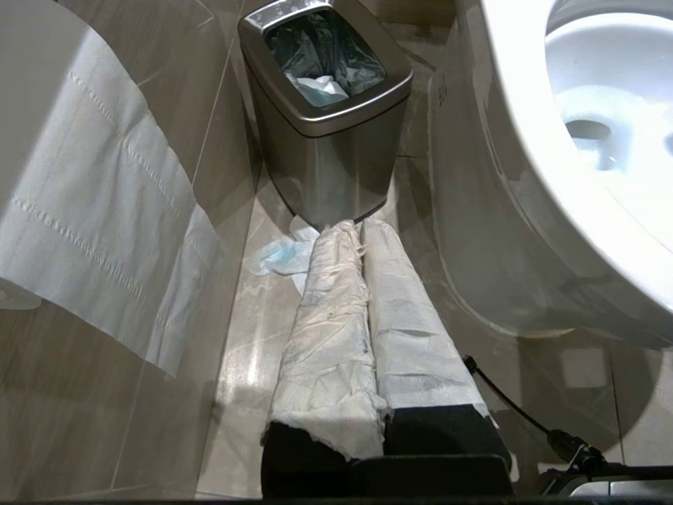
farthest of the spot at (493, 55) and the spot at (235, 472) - The spot at (235, 472).
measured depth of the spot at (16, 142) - 14cm.
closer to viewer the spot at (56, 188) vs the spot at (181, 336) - The spot at (56, 188).
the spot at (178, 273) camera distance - 27cm.
